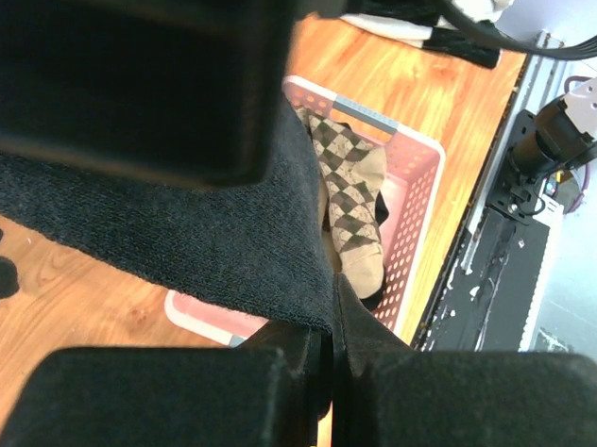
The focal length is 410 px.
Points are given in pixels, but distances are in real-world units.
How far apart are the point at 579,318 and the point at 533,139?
253 millimetres

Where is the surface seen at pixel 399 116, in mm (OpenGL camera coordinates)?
(146, 155, -582)

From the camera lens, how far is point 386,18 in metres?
0.61

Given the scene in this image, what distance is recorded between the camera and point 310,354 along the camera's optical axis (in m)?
0.08

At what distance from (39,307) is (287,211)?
413 mm

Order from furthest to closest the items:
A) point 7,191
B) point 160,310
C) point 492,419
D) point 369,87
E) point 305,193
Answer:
point 369,87 → point 160,310 → point 305,193 → point 7,191 → point 492,419

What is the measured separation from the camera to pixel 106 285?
0.43m

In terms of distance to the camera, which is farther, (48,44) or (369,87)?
(369,87)

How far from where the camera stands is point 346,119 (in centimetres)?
49.0

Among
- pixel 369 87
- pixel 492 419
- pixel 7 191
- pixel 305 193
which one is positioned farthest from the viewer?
pixel 369 87

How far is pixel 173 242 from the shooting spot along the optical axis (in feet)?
0.28

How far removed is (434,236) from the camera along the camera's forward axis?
522 mm

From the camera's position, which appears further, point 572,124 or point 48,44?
point 572,124

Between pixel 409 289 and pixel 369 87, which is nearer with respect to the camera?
pixel 409 289

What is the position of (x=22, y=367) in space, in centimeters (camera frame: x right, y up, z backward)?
(-25.5, -13.3, -39.5)

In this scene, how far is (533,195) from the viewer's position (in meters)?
0.56

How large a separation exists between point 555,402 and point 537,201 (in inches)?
24.72

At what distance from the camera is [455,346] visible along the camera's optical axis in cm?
47.5

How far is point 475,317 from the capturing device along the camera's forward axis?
0.49 m

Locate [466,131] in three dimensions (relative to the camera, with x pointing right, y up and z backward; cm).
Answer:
(25.4, 13.9, -59.7)

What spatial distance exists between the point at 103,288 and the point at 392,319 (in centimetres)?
29.5

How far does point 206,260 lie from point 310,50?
1.868 ft
